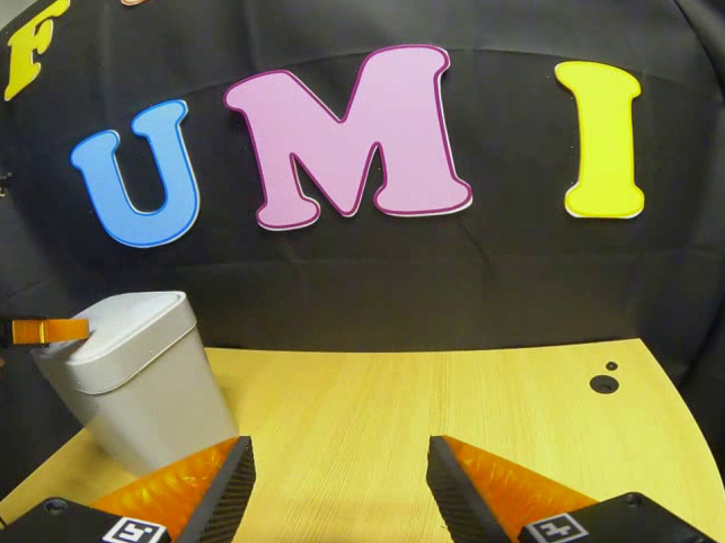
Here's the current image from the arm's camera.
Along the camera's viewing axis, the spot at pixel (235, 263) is 652 millimetres out.
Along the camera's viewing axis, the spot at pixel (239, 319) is 723 millimetres out.
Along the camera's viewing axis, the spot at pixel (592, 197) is 493 millimetres out.
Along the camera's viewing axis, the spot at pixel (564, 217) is 520 millimetres out.
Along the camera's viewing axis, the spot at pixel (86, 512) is 52 millimetres out.
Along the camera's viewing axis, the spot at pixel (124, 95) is 508 millimetres out.
